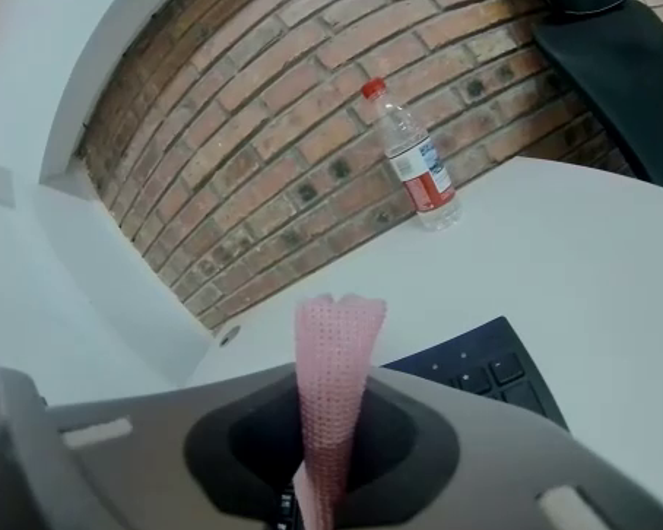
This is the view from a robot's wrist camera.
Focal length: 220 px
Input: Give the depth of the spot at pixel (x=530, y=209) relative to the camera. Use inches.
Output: 8.0
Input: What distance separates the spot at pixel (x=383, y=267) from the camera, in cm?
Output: 32.3
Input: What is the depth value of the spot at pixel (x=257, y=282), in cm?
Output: 51.5
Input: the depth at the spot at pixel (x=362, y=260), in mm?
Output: 385
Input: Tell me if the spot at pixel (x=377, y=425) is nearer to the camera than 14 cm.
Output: Yes
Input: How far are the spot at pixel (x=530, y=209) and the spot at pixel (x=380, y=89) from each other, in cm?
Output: 23.8
